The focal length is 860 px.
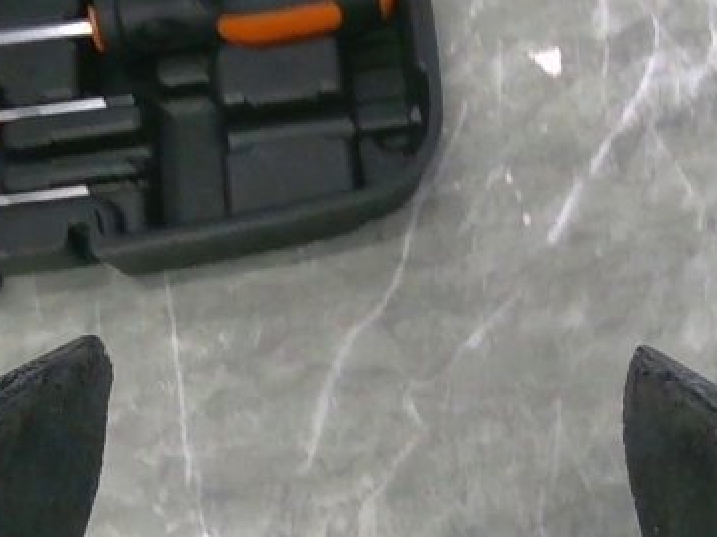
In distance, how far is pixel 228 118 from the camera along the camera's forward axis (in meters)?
0.276

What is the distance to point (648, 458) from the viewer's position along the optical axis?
131mm

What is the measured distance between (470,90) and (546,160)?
37 millimetres

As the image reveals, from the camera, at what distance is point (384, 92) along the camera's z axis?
0.920ft

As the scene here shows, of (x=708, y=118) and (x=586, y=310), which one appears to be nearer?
(x=586, y=310)

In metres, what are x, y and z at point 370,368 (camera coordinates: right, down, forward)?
(0.004, 0.030, 0.263)

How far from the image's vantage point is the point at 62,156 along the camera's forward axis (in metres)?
0.275

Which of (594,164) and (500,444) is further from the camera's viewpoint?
(594,164)

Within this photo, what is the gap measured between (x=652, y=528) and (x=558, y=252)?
0.498ft

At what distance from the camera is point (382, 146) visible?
27.7 cm

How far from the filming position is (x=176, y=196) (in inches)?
10.81

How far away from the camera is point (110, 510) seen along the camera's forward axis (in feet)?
0.830

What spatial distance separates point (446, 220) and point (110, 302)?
110 millimetres

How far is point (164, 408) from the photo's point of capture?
10.36 inches

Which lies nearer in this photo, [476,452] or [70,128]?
[476,452]

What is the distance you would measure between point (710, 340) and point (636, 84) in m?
0.093

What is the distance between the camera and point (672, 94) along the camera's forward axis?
0.290 m

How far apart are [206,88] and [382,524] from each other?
15.0 cm

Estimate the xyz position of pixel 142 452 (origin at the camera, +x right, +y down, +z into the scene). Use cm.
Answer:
(-6.3, 5.4, 25.8)

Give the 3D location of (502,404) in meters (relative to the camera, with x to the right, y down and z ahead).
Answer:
(0.043, 0.040, 0.256)

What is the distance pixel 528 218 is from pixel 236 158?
0.310 feet
